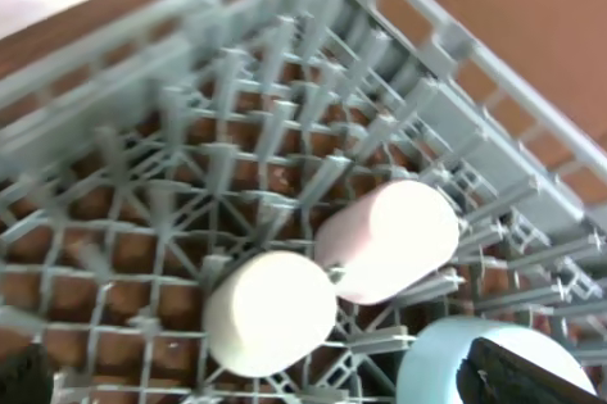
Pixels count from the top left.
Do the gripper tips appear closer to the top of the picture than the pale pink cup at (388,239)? no
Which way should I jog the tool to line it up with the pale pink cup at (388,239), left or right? right
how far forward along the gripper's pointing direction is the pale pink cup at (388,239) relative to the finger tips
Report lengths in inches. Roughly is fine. around 6 in
